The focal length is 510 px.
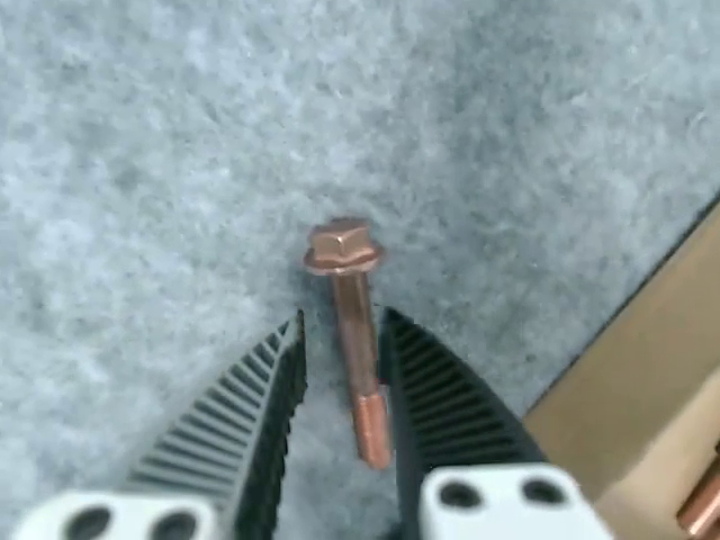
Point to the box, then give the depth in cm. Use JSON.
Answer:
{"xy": [642, 384], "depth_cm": 14.0}

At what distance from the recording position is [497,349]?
0.517ft

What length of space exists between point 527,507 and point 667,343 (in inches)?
3.77

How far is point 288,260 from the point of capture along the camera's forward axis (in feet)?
0.453

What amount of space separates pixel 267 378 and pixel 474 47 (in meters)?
0.101

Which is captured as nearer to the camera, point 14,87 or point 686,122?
point 14,87

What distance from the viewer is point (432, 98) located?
137mm

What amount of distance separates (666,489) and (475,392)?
0.437ft

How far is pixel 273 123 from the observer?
0.130 metres

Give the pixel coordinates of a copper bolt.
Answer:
(351, 336)

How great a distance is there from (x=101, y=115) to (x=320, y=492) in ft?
0.394

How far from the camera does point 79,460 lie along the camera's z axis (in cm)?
13.7

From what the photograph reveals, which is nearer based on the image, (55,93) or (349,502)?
(55,93)

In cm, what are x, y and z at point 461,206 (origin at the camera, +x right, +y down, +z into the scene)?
(2.9, -1.9, 14.5)

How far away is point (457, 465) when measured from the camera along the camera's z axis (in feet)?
0.262

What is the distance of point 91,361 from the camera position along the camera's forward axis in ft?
0.436

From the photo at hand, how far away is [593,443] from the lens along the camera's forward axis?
0.459ft

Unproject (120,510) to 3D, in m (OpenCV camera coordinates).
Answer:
(-0.033, 0.032, 0.070)
